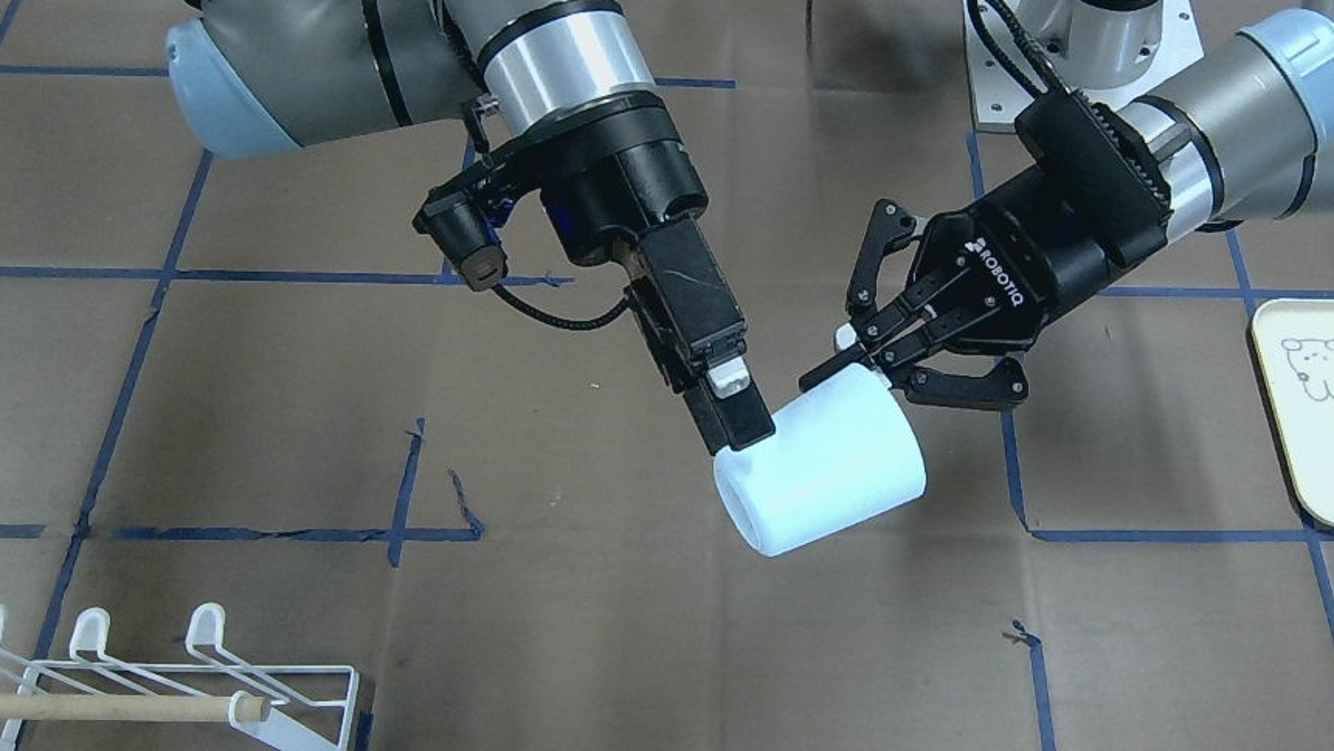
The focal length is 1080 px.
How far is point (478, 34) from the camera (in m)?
0.513
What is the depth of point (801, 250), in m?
0.993
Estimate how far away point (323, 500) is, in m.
0.850
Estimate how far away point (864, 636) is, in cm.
81.9
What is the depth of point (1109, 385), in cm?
93.8
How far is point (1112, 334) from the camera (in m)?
0.962
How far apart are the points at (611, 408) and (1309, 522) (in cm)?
58.0
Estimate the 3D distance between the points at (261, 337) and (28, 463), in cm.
19.4
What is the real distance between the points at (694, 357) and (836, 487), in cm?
9.7
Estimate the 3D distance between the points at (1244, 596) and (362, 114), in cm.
71.5
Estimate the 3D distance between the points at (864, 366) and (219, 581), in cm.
57.4
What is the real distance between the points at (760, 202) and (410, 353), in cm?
34.1
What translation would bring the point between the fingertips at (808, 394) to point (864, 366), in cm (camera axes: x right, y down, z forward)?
2.7, -1.4, -1.4
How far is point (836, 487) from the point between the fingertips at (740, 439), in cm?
5.4
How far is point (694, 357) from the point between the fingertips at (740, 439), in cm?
7.1
